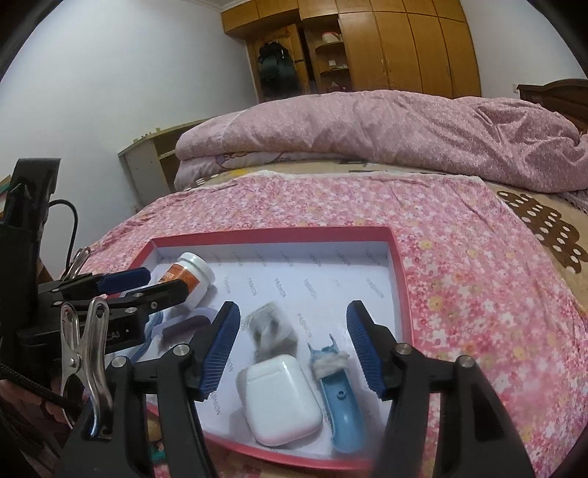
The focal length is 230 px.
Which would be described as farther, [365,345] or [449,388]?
[365,345]

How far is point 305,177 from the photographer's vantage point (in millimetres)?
446

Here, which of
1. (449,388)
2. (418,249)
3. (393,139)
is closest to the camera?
(449,388)

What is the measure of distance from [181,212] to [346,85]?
2.877 m

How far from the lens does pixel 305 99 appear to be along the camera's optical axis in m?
0.624

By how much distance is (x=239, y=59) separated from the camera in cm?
225.6

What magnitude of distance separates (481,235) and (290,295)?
0.237 metres

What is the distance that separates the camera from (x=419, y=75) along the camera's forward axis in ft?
5.465

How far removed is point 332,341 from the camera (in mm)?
147

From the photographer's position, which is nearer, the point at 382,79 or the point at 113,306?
the point at 113,306

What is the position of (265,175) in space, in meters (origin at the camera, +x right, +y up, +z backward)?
(-0.061, 0.148, -0.449)

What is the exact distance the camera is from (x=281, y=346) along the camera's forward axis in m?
0.141

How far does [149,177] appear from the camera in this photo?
1230mm

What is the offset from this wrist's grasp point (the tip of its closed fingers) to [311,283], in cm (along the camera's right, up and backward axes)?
(1.3, 0.6, -6.2)

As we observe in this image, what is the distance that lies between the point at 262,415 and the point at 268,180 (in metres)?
0.397

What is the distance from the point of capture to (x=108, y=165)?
106.4cm

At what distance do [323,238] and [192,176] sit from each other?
0.743 m

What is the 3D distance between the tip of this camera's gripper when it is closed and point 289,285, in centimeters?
6.5

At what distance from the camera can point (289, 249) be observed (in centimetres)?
21.4

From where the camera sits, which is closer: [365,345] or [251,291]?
[365,345]

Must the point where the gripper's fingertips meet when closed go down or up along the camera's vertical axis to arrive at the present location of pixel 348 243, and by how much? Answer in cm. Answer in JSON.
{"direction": "up", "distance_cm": 4.0}

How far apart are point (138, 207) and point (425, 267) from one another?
1768mm

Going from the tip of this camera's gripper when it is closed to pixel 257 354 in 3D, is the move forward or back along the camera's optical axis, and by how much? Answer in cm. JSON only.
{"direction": "forward", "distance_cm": 1.9}

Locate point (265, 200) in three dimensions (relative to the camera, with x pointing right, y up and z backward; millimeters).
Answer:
(-47, 76, -360)

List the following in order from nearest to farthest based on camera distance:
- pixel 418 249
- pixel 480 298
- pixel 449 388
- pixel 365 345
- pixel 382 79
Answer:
1. pixel 449 388
2. pixel 365 345
3. pixel 480 298
4. pixel 418 249
5. pixel 382 79

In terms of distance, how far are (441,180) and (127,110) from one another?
6.141 ft

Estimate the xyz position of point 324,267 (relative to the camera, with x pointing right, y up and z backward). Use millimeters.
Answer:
(27, -18, -202)
